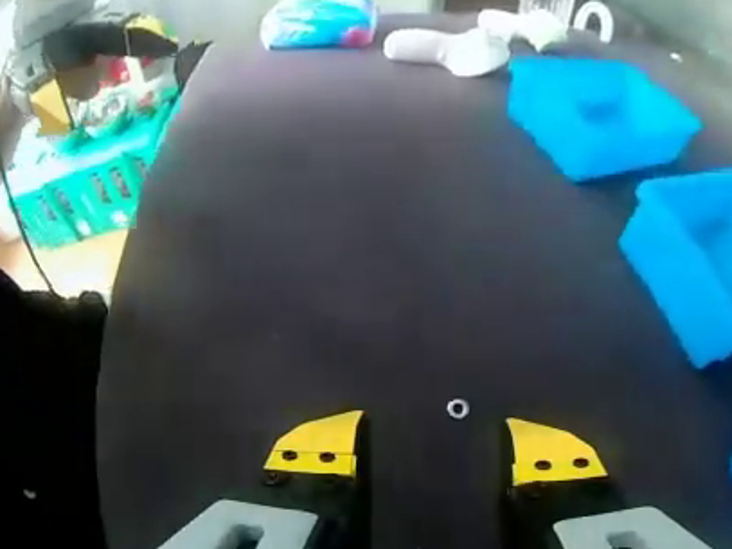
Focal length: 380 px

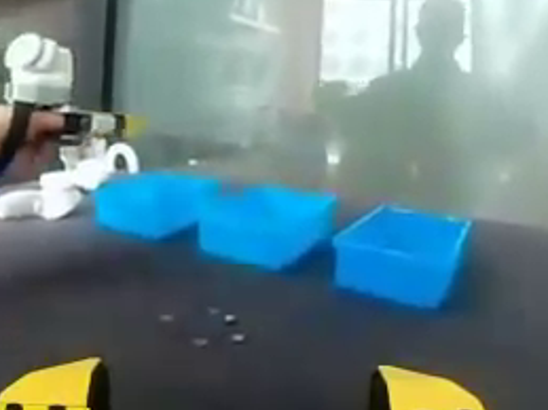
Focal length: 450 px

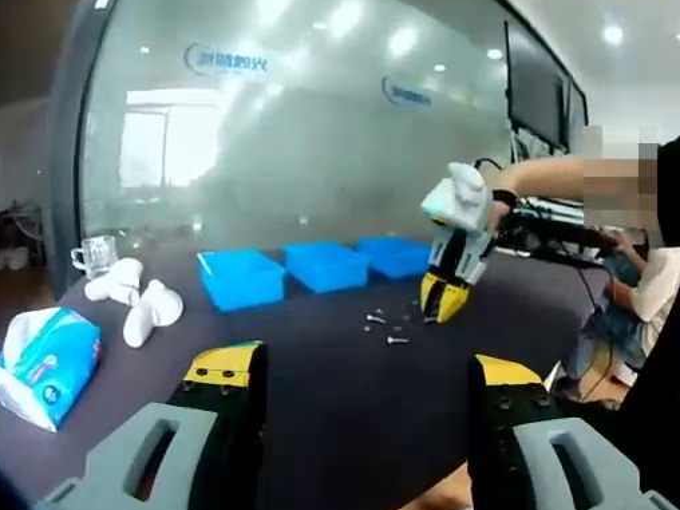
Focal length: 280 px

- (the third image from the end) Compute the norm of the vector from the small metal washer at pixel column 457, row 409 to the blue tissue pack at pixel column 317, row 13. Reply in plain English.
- Looks like 17.1 in.
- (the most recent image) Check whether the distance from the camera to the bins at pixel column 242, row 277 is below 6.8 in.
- No.
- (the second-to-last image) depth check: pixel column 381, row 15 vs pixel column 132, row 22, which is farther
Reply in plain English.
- It's pixel column 132, row 22.
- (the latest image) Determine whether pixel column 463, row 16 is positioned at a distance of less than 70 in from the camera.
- Yes.
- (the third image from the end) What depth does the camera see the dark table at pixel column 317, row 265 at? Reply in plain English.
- Roughly 8.7 in.
